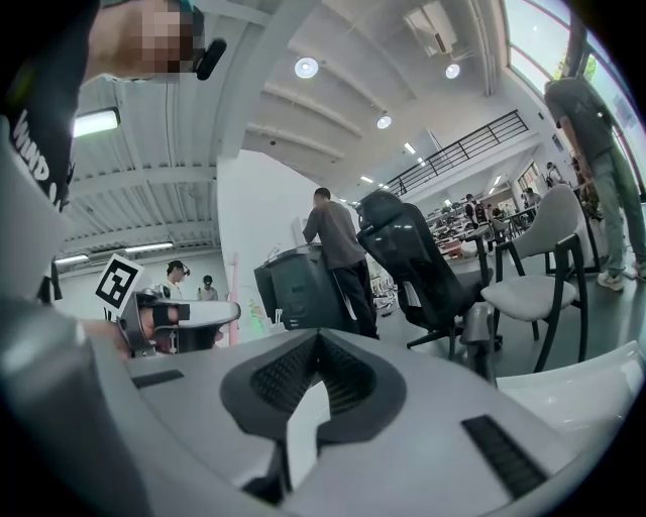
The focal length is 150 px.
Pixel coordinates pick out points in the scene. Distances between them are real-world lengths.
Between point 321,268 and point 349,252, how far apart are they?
0.264m

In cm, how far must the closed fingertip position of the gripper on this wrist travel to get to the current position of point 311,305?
111.0

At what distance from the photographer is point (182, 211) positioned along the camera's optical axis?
2349 millimetres

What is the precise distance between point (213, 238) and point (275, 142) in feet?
13.535

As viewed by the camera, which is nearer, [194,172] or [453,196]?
[194,172]

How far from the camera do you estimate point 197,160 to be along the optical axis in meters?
1.528

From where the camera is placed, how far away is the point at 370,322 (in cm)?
114.9

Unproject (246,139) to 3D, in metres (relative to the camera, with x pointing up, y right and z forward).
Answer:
(4.008, -2.589, 4.242)

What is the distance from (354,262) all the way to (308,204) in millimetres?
2443

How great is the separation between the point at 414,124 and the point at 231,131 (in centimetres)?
623.9

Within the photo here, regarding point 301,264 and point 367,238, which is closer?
point 367,238

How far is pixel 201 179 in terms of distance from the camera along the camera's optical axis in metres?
1.647

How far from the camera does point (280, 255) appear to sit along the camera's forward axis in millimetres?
1249

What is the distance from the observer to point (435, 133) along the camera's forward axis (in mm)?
3778

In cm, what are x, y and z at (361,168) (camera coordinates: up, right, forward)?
(398.5, 184.2, 630.7)

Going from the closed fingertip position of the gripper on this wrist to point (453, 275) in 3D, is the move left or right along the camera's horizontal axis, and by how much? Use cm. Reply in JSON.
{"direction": "right", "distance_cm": 63.8}

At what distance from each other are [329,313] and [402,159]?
734.1 cm

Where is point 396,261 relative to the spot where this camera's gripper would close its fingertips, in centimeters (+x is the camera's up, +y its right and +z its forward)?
(2.1, 43.1, 70.9)

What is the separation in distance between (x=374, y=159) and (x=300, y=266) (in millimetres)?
6712

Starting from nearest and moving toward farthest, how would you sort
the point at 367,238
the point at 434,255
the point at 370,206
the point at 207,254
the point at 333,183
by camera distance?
the point at 434,255, the point at 370,206, the point at 367,238, the point at 207,254, the point at 333,183

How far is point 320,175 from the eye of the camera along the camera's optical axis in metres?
7.167

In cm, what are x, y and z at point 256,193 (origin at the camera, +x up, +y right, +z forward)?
(111.8, -116.4, 252.5)

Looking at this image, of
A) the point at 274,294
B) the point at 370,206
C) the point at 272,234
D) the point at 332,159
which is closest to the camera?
the point at 370,206

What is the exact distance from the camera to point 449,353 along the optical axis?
2.114ft

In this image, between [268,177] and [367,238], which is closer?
[367,238]

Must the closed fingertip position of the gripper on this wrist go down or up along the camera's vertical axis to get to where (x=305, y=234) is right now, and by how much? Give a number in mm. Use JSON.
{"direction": "up", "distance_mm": 237}

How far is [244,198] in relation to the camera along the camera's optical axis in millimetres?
1510
